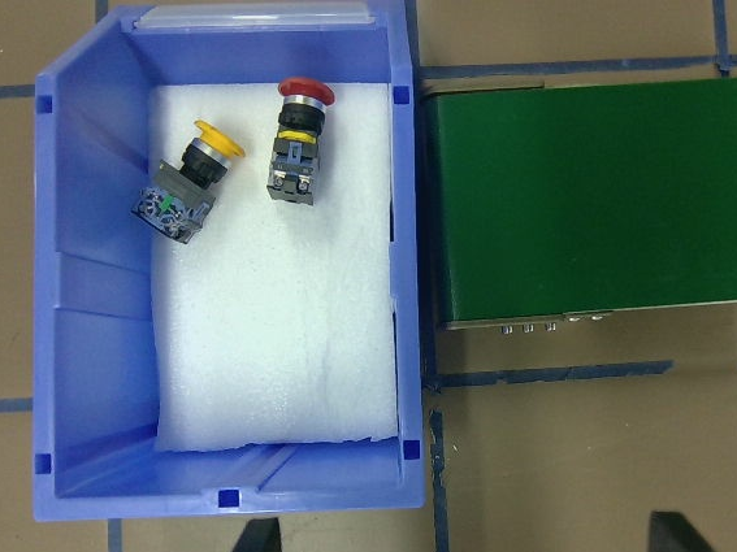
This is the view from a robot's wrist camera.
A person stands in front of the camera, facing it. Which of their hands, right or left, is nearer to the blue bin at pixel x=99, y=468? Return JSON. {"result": "right"}
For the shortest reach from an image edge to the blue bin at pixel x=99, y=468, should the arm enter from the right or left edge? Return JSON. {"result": "left"}
